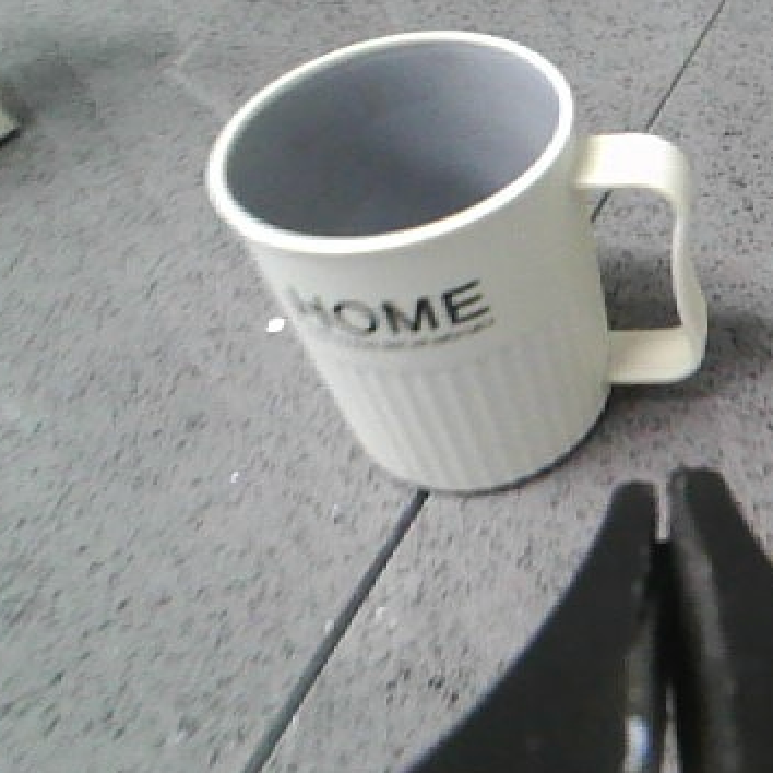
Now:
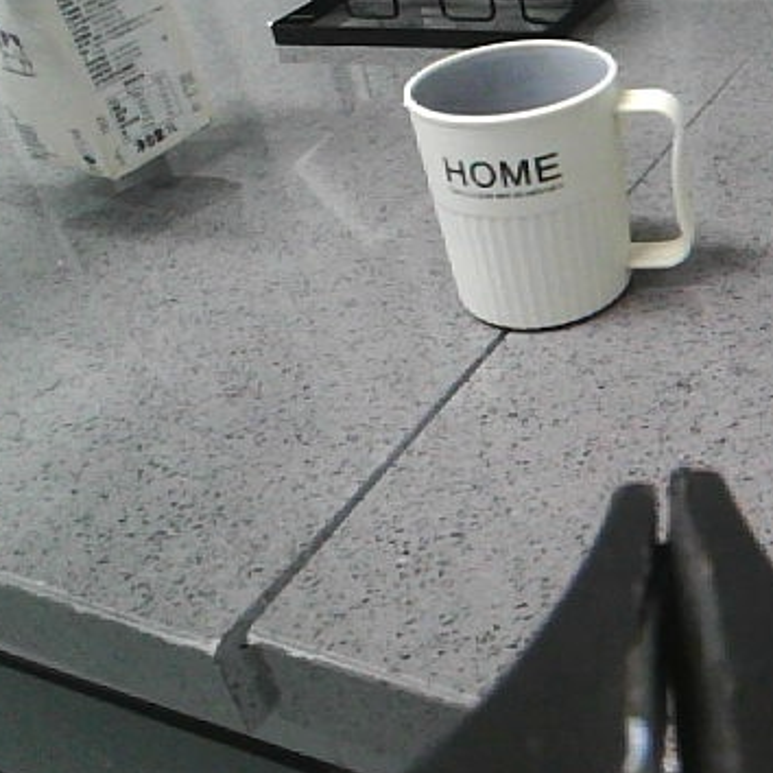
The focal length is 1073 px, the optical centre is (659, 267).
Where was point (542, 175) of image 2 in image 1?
[457, 315]
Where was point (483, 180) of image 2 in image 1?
[359, 324]
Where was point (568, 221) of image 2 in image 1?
[508, 365]
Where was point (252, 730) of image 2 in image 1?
out of view
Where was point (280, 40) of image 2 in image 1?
out of view
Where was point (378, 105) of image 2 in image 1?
[250, 23]
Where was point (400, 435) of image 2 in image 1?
[256, 734]
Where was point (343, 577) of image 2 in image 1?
out of view
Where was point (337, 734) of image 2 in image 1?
out of view
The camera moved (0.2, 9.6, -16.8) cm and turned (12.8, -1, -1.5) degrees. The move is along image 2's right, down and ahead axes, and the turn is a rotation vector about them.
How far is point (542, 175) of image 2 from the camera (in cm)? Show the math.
Match in image 1: (457, 315)
Lens distortion: small
Without the rotation = (457, 315) rotated by (-12.8, 1, 1.5) degrees = (465, 556)
Parallax in y = 556 − 175 = 381 px
Pixels from centre = 556 − 267 = 289 px
Depth = (focal length × move down − pixels from centre × move ahead) / parallax = (1073 × 9.6 − 289 × (-16.8)) / 381 = (10300.8 − (-4855.2)) / 381 = 15156 / 381 = 39.8 cm
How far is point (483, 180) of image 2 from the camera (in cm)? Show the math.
Match in image 1: (359, 324)
Lens distortion: small
Without the rotation = (359, 324) rotated by (-12.8, 1, 1.5) degrees = (364, 562)
Parallax in y = 562 − 180 = 382 px
Pixels from centre = 562 − 267 = 295 px
Depth = (focal length × move down − pixels from centre × move ahead) / parallax = (1073 × 9.6 − 295 × (-16.8)) / 382 = (10300.8 − (-4956)) / 382 = 15256.8 / 382 = 39.9 cm
